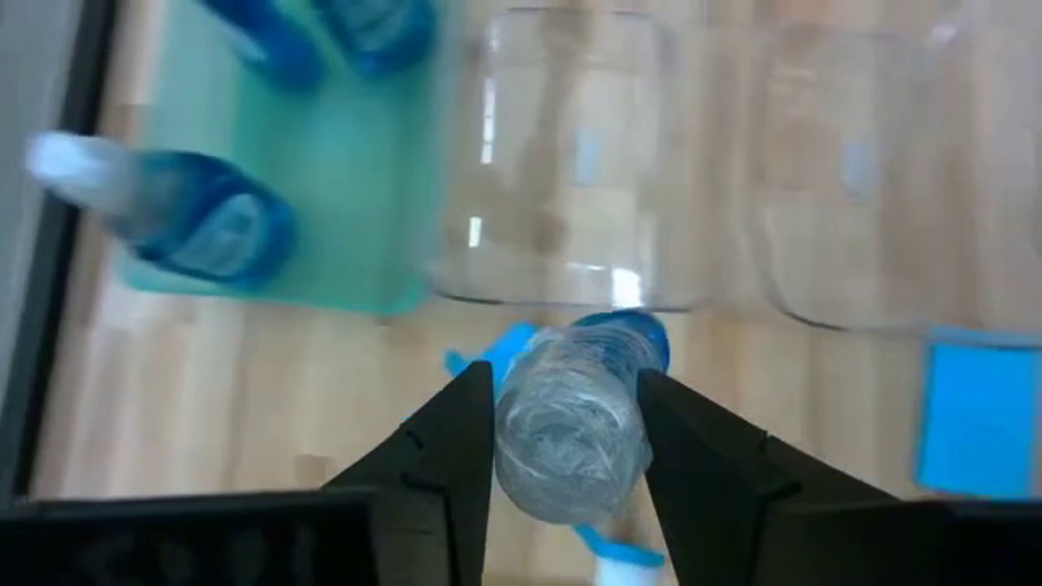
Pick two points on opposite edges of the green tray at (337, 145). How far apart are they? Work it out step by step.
True size ≈ 23.2 cm
Opposite edges: (140, 136), (439, 167)
Apparent size = sqrt((439 - 140)^2 + (167 - 136)^2) = 301 px
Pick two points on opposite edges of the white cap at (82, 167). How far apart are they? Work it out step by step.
True size ≈ 3.1 cm
Opposite edges: (71, 203), (93, 136)
Apparent size = sqrt((93 - 71)^2 + (203 - 136)^2) = 71 px
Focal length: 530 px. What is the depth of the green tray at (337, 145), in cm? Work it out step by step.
Distance = focal length * true size / apparent size = 530 * 23.2 / 301 = 40.9 cm
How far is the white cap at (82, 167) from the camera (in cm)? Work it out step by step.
Distance = focal length * true size / apparent size = 530 * 3.1 / 71 = 23.1 cm
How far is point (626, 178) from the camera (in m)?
0.39
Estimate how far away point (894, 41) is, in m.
0.39
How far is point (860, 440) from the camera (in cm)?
36.0
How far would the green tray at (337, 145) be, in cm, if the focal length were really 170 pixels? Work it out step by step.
Distance = focal length * true size / apparent size = 170 * 23.2 / 301 = 13.1 cm
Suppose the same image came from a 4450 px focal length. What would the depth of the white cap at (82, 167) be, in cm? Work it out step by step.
Distance = focal length * true size / apparent size = 4450 * 3.1 / 71 = 194.3 cm
